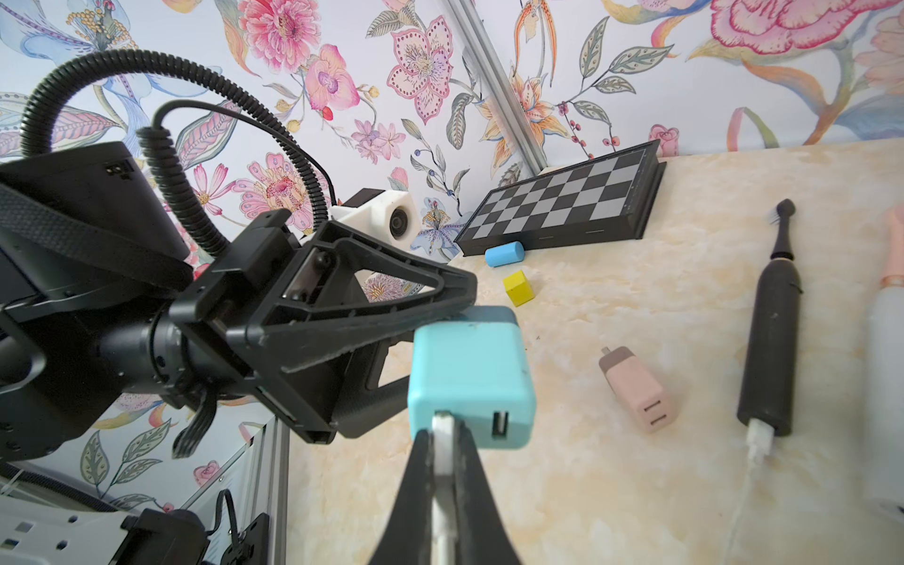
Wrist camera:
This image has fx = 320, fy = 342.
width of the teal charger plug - 3.6 centimetres.
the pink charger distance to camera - 22.6 centimetres.
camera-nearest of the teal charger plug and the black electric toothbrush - The teal charger plug.
